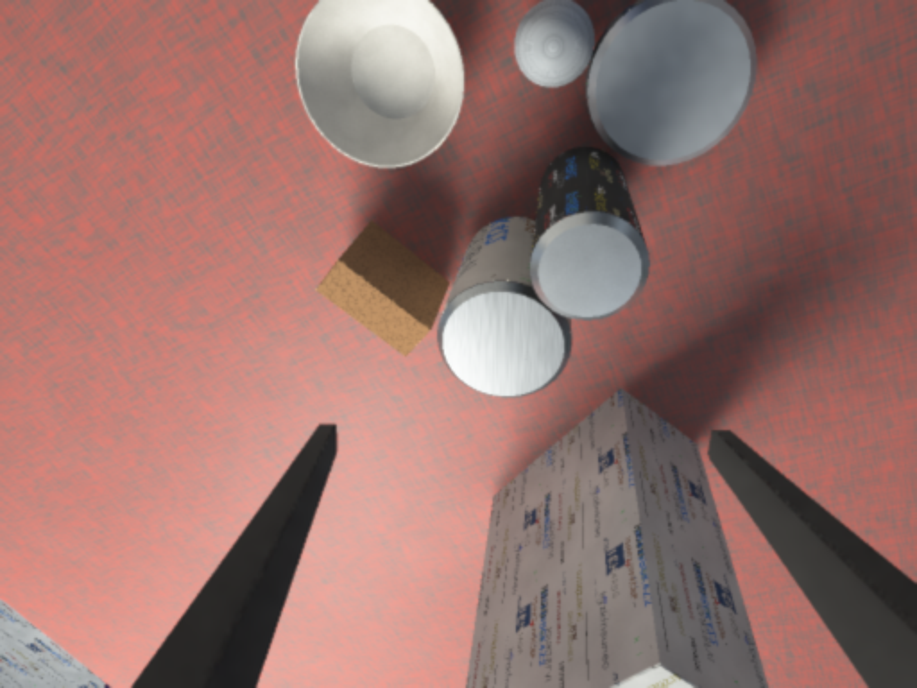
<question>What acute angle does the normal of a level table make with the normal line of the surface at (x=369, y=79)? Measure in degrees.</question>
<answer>0°</answer>
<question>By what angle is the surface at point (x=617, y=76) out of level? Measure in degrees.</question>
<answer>0°</answer>
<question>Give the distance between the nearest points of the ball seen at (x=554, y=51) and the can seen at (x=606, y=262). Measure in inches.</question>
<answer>1.5 inches</answer>
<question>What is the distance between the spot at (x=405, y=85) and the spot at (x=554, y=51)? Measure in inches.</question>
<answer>3.9 inches</answer>
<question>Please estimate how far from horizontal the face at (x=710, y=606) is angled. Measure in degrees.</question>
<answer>90°</answer>
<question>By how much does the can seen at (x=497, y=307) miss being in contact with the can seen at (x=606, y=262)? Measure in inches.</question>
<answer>0.2 inches</answer>
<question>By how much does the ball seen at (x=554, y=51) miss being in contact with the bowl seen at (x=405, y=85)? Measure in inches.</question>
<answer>1.2 inches</answer>
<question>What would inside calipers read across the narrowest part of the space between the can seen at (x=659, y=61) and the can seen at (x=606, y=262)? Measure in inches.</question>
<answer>0.3 inches</answer>
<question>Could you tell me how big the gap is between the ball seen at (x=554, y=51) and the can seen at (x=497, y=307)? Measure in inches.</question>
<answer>3.3 inches</answer>
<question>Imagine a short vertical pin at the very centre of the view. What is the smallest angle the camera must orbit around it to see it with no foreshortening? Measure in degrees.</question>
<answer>58°</answer>
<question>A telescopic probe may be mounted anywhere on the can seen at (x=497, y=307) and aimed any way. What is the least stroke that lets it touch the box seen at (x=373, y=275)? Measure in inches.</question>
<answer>0.5 inches</answer>
